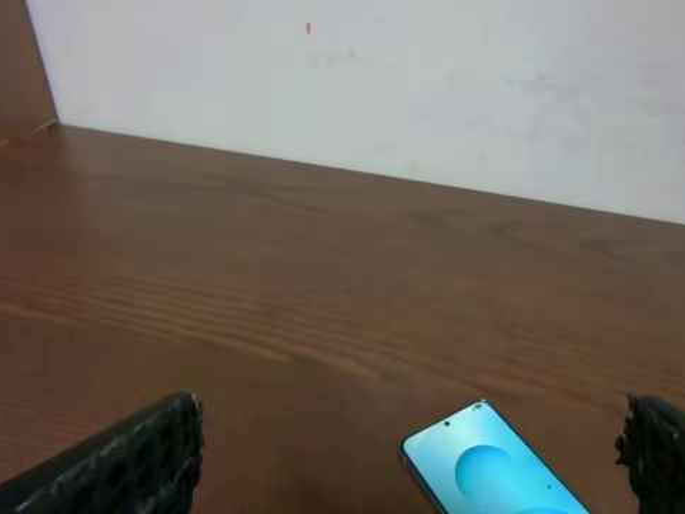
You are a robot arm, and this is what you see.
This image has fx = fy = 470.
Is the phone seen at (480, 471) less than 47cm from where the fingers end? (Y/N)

Y

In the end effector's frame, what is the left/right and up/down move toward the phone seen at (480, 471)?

right by 3.9cm; down by 15.0cm

